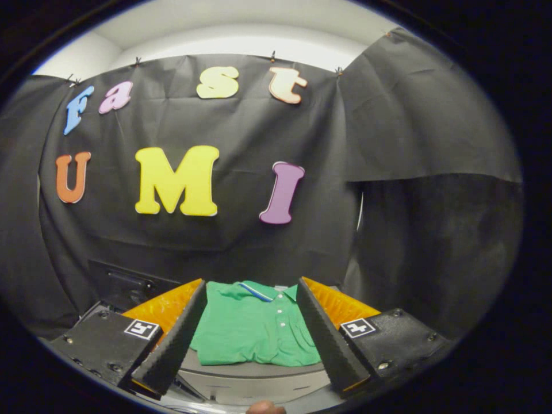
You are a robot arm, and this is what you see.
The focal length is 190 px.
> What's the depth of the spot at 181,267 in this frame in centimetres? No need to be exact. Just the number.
72
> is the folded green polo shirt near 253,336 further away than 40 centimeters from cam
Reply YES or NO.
NO
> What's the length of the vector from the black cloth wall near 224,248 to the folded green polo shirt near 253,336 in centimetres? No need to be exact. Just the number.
54
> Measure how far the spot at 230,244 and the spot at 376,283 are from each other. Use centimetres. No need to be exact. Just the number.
65
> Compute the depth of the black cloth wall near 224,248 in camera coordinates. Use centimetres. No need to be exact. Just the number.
75
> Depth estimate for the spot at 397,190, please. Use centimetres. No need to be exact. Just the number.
56
